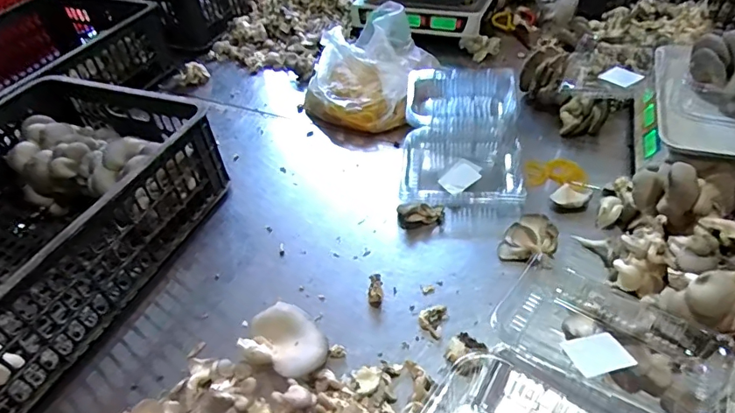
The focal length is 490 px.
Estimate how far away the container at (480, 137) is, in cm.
83.9
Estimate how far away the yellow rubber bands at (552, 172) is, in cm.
80.3
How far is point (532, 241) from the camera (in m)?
0.666
